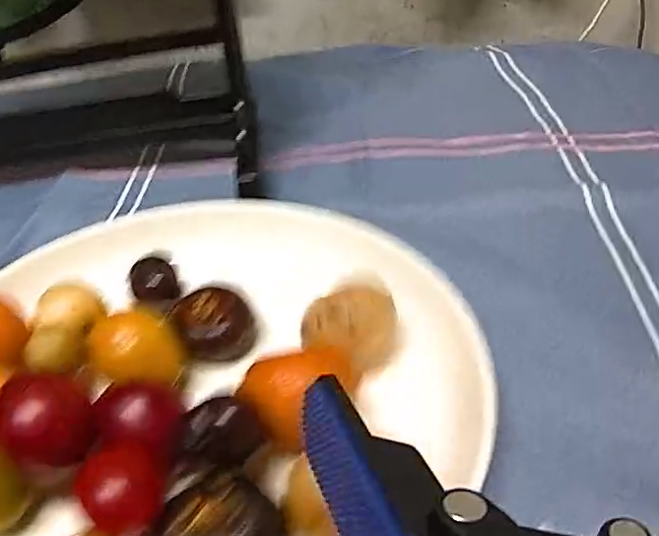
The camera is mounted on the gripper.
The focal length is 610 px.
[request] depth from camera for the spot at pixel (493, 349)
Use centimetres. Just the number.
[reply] 27.5
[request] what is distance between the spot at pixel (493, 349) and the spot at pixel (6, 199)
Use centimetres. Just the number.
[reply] 35.7
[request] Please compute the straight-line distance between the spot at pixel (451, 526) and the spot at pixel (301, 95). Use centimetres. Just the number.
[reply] 46.7
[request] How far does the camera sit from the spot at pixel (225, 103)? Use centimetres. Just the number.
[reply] 41.1
